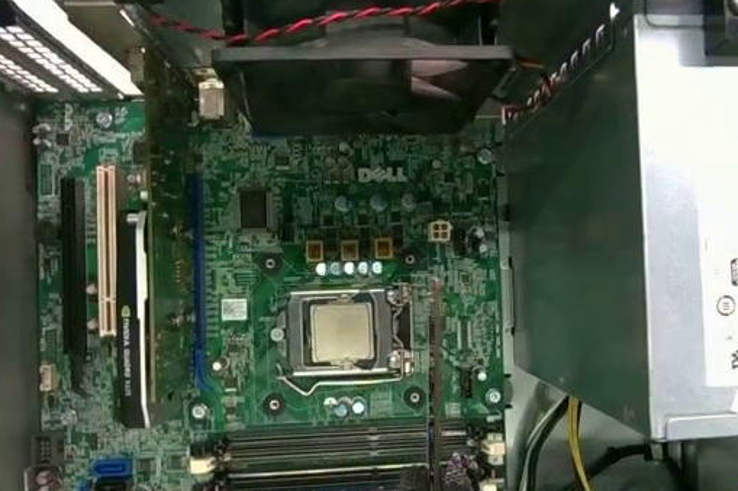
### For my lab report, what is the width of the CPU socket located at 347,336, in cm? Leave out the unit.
4.8

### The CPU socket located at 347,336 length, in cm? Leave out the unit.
6.9

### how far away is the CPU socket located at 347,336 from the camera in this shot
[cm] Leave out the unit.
30.4

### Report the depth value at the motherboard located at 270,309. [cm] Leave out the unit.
30.6

